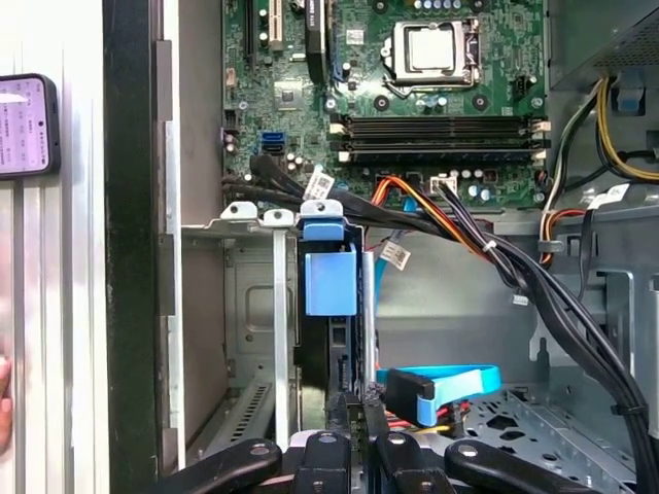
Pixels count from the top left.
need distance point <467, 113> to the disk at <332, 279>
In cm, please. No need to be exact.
21 cm.
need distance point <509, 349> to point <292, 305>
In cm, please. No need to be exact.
23 cm.
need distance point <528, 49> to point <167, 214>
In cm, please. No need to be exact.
30 cm.
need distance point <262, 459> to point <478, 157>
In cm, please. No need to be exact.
26 cm.
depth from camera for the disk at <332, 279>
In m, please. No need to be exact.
0.17 m.
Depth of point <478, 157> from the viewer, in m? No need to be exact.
0.29 m.
